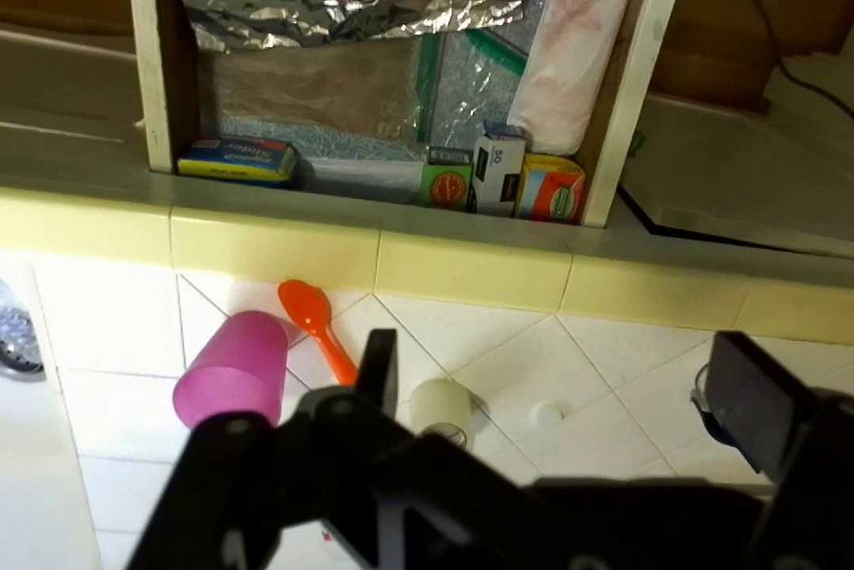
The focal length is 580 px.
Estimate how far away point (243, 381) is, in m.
0.406
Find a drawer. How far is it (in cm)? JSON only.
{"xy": [153, 87], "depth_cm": 49.5}
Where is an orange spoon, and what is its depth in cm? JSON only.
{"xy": [319, 325], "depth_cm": 47.1}
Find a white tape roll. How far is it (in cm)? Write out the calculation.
Position in the image: (441, 407)
Opposite edges: (410, 396), (472, 417)
Span in the image = sqrt((472 - 410)^2 + (417 - 396)^2) = 65 px
True span ≈ 5.8 cm
Distance from the camera = focal length * true span / span in the image = 580 * 5.8 / 65 = 51.8 cm
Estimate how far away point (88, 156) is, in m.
0.526
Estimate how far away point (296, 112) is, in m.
0.586
